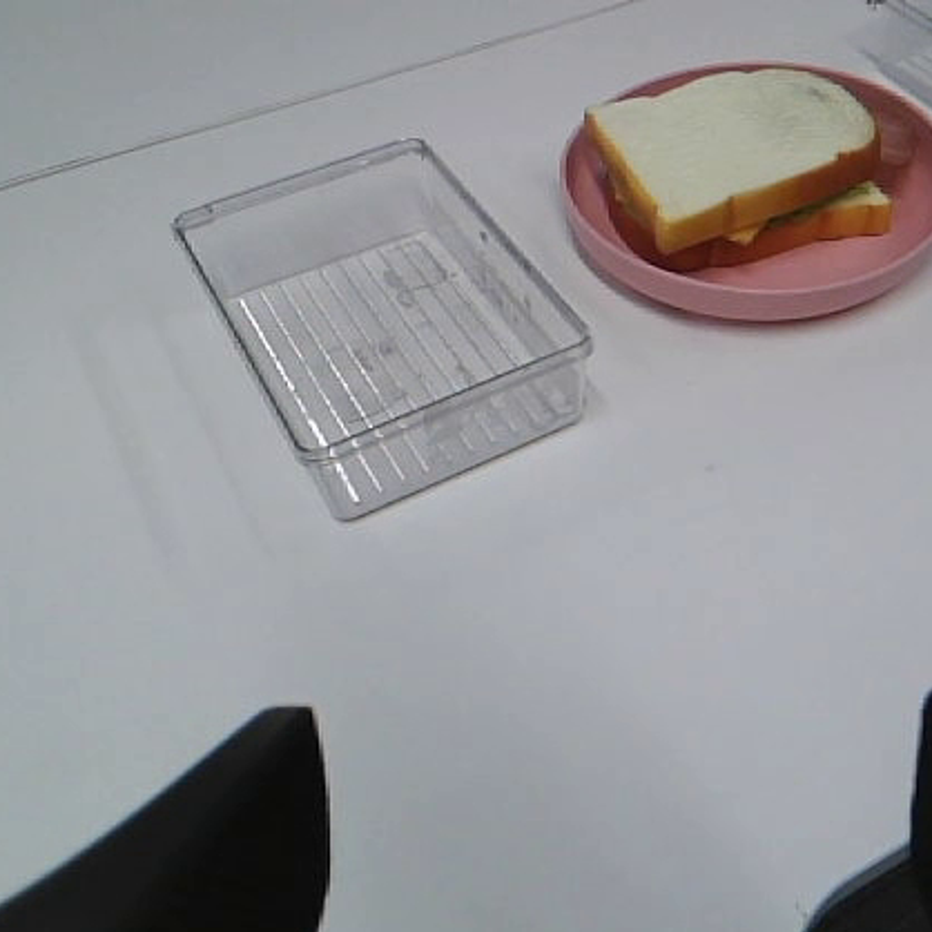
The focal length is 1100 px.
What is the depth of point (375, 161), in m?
0.566
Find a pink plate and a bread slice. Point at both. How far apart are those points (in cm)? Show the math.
Pink plate: at (826, 277), depth ≈ 56.3 cm
Bread slice: at (732, 150), depth ≈ 55.9 cm
Gap across the image ≈ 8.0 cm
Depth gap = 56.3 − 55.9 = 0.4 cm
Straight-line distance = √(gap across the image² + depth gap²) = √(8.0² + 0.4²) = 8.0 cm
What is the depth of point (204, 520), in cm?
47.2
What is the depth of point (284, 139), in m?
0.670
